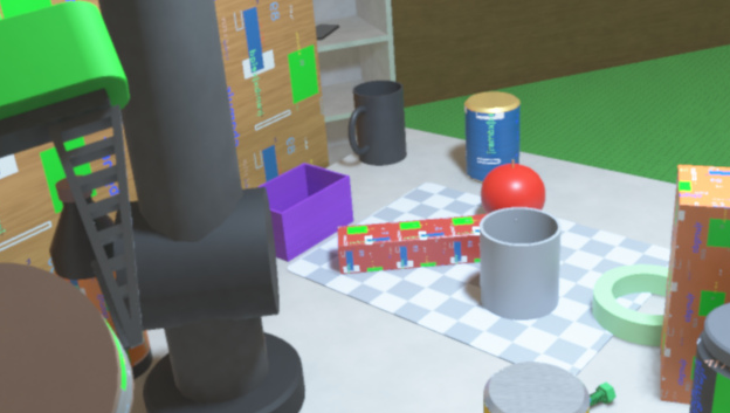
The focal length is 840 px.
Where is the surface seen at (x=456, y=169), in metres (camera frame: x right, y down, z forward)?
(0.132, -0.054, 1.202)

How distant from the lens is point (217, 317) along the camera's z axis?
68.6 cm

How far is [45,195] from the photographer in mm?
1079

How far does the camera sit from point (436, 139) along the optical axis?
1.305 metres

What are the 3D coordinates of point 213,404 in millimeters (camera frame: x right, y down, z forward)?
(-130, 169, 723)

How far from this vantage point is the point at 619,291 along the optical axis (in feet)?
2.869

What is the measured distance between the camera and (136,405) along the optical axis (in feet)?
2.572

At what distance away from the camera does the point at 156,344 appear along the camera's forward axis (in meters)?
0.869

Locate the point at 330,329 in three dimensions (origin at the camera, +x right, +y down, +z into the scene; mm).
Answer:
(-36, 127, 870)

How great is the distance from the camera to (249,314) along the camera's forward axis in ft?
2.259

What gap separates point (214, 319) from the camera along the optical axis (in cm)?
68.8

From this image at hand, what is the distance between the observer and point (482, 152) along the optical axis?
1.128m
